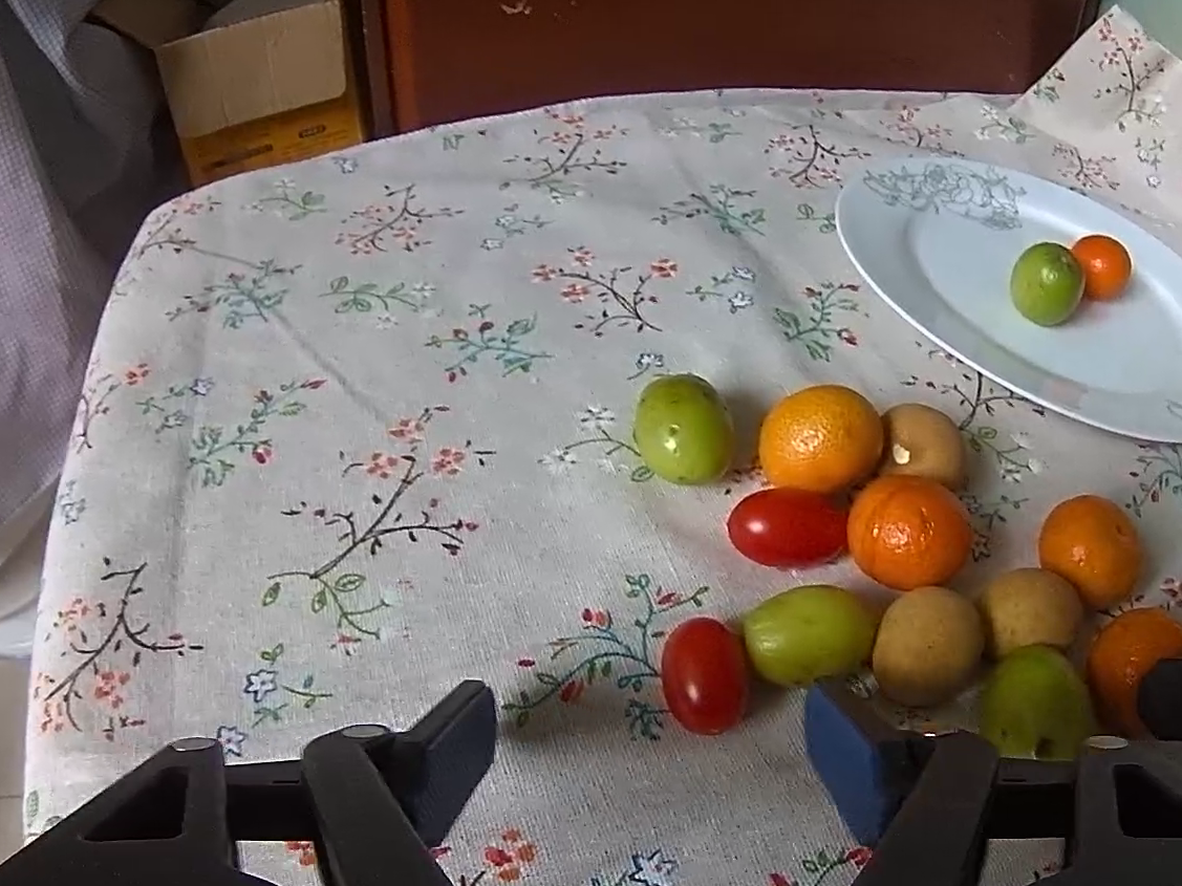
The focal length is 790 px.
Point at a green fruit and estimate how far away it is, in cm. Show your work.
Pixel: (685, 437)
Edges: (683, 374), (683, 483)
Span in pixels = 483 − 374 = 109 px
Actual span ≈ 3.1 cm
Depth = focal length × actual span ÷ span in pixels = 790 × 3.1 ÷ 109 = 22.5 cm
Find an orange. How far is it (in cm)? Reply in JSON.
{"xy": [906, 526], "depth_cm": 18.2}
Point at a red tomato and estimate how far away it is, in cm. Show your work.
Pixel: (703, 664)
Edges: (694, 618), (715, 733)
Span in pixels = √((715 − 694)² + (733 − 618)²) = 117 px
Actual span ≈ 2.6 cm
Depth = focal length × actual span ÷ span in pixels = 790 × 2.6 ÷ 117 = 17.6 cm
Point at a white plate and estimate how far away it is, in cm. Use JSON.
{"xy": [1163, 361], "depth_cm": 27.5}
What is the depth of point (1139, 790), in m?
0.080
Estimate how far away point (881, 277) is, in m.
0.271
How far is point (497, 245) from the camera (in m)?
0.297
